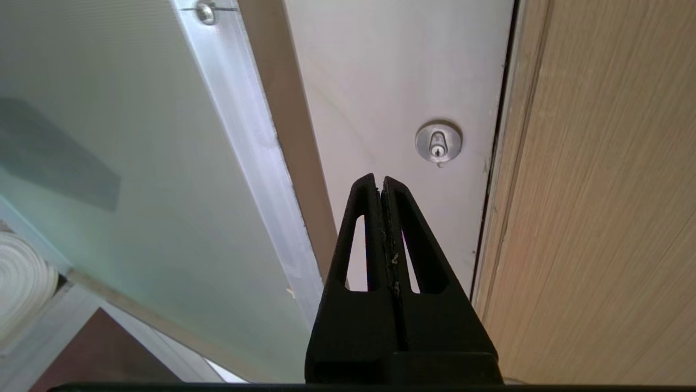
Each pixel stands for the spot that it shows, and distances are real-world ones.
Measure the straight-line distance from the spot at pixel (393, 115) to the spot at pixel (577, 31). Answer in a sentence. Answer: Taking depth into account, the spot at pixel (393, 115) and the spot at pixel (577, 31) are 21.1 cm apart.
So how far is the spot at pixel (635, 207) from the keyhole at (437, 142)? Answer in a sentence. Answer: The Euclidean distance from the spot at pixel (635, 207) to the keyhole at (437, 142) measures 18.5 cm.
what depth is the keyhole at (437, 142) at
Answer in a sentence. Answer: From the lens, the keyhole at (437, 142) is about 34.8 cm away.
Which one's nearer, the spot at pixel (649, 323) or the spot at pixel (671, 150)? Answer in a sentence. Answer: The nearer to the camera, of the spot at pixel (649, 323) and the spot at pixel (671, 150), is the spot at pixel (671, 150).
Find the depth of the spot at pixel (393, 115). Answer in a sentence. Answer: Seen from the camera, the spot at pixel (393, 115) lies at a depth of 34.7 cm.
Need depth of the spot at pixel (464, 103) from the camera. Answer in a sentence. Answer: The estimated depth of the spot at pixel (464, 103) from the camera is 31.7 cm.
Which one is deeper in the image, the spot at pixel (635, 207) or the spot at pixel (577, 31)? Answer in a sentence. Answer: Depth comparison of the spot at pixel (577, 31) and the spot at pixel (635, 207): the farther is the spot at pixel (635, 207).
